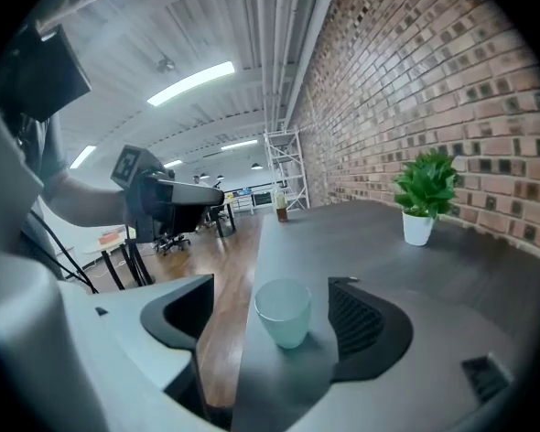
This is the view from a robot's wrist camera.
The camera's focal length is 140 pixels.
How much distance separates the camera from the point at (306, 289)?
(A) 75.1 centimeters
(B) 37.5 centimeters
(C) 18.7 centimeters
C

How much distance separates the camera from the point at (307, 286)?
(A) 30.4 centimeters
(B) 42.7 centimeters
A

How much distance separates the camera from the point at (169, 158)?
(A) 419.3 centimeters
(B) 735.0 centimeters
A

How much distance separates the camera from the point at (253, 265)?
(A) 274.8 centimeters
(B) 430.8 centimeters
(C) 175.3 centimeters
C

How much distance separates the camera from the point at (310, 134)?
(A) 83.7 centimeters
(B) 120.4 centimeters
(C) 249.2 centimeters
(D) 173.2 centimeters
D

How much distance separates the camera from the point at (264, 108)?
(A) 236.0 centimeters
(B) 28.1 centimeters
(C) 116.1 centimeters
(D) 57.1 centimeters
A

